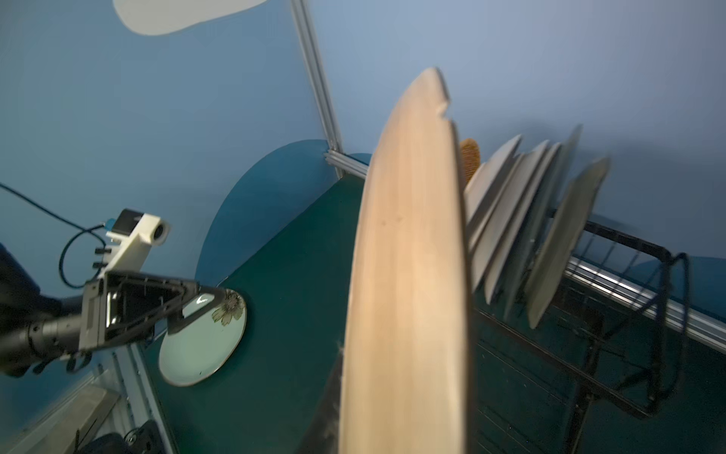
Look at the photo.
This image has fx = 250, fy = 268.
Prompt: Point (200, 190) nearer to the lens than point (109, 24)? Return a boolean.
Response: false

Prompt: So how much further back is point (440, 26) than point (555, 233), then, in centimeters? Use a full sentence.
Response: Measured from the camera, point (440, 26) sits behind point (555, 233) by 20.5 cm.

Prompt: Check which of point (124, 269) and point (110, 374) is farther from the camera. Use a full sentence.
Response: As for point (124, 269) and point (110, 374), the farther away is point (110, 374).

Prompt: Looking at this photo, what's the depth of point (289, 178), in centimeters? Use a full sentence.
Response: Seen from the camera, point (289, 178) lies at a depth of 80.1 cm.

